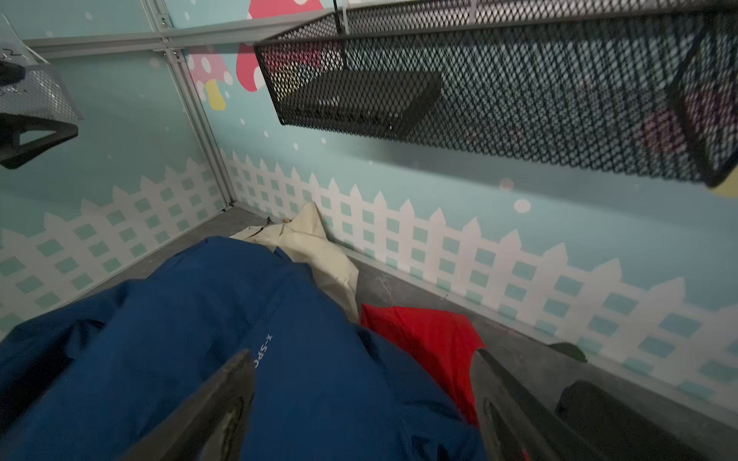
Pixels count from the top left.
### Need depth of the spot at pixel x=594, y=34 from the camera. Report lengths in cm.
14.2 cm

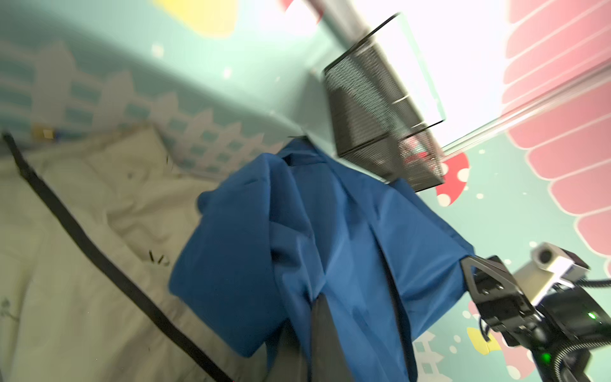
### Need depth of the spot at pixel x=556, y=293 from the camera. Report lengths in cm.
33.5 cm

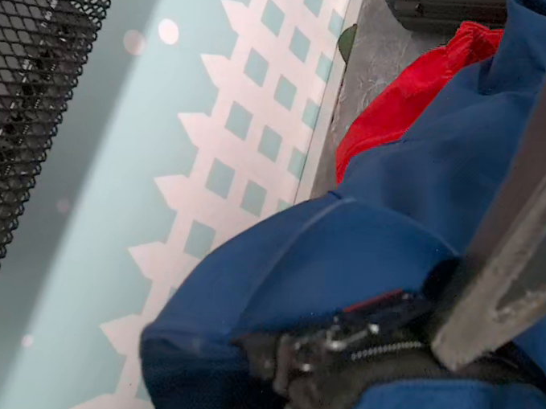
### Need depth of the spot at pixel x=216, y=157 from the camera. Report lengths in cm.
54.0 cm

